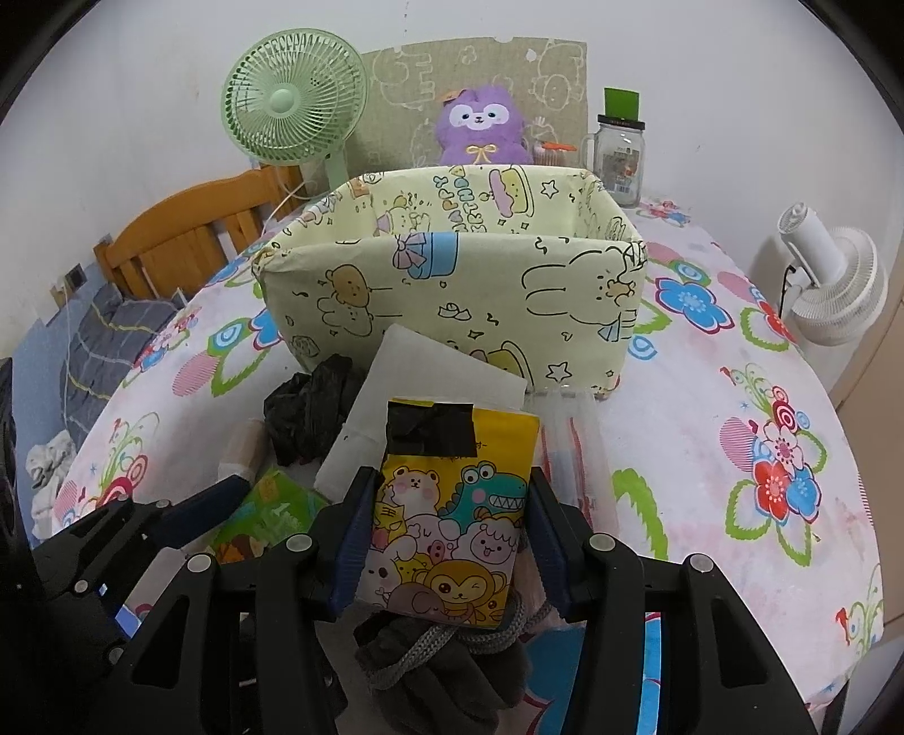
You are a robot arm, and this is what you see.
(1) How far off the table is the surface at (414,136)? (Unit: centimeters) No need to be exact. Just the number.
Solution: 9
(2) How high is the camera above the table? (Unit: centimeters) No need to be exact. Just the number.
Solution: 15
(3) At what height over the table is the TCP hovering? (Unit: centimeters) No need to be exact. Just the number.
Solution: 4
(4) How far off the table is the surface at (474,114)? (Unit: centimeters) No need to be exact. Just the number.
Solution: 13
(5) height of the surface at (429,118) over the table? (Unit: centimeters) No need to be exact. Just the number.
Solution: 13
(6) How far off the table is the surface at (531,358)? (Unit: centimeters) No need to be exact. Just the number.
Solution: 3
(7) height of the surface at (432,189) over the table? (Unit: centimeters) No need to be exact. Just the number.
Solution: 8
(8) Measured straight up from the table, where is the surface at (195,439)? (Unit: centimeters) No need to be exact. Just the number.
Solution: 0
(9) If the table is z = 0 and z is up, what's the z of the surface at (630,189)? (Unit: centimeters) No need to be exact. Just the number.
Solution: 3
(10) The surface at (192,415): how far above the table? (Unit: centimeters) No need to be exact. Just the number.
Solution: 0
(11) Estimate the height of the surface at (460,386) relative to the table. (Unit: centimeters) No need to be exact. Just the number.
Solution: 5
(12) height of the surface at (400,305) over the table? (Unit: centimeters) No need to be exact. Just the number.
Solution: 7
